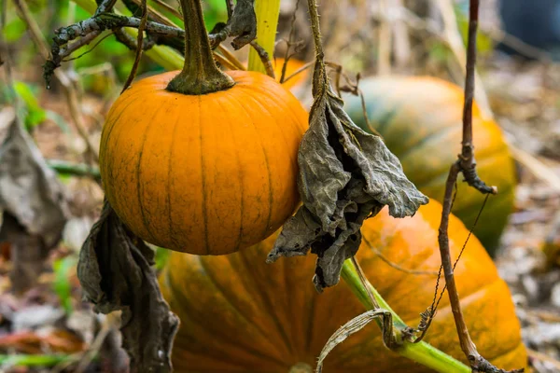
(1) Tell me the width of the thin twig located at x=365, y=283 in the real world.
Solution: 0.4 centimetres.
(2) What's the distance from my viewpoint to the thin twig located at x=365, y=283?
Solution: 69.4 centimetres.
(3) How long is the green leaf located at x=64, y=281 from one end to the other?
Solution: 6.1 centimetres.
(4) What's the distance to the brown stem located at x=449, y=266 from the camera position?
Solution: 69.9 centimetres.
